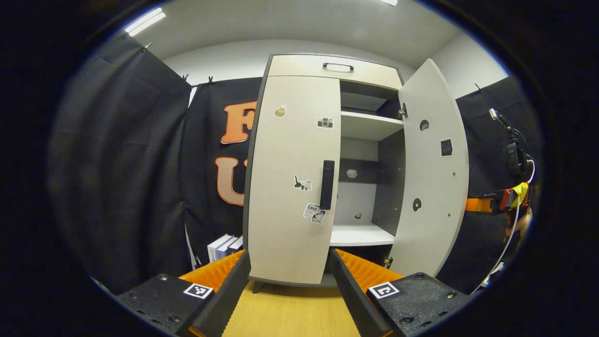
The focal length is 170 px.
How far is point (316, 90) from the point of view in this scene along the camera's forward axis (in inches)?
19.09

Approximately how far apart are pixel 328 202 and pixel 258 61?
1.27 meters

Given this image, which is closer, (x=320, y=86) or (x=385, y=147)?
(x=320, y=86)

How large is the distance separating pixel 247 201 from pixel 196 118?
0.86m

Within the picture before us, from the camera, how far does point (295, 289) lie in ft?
1.66

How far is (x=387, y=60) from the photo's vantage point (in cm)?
94.1

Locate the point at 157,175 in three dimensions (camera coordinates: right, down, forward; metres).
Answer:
(-0.830, 0.042, 0.698)

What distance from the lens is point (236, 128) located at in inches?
36.74

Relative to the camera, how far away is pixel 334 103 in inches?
18.80

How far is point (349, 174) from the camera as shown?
0.77 meters

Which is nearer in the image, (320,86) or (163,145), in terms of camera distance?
(320,86)

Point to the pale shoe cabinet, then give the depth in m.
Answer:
(334, 67), 0.491 m

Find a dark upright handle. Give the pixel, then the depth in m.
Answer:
[327, 184], 0.425 m

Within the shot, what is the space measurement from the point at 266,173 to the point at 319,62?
0.50m

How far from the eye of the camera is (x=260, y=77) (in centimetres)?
95.9

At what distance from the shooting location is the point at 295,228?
458 millimetres

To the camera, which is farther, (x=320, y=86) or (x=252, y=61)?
(x=252, y=61)

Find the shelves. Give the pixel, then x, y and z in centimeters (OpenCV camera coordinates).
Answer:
(362, 235), at (23.9, 28.3, 53.6)

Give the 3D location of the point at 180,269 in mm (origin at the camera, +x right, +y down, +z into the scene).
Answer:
(-826, 803, 709)

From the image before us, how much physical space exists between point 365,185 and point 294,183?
18.00 inches
